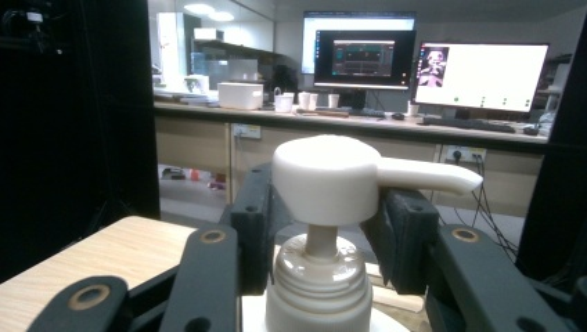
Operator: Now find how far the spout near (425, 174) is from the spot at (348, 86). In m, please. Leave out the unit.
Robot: 1.96
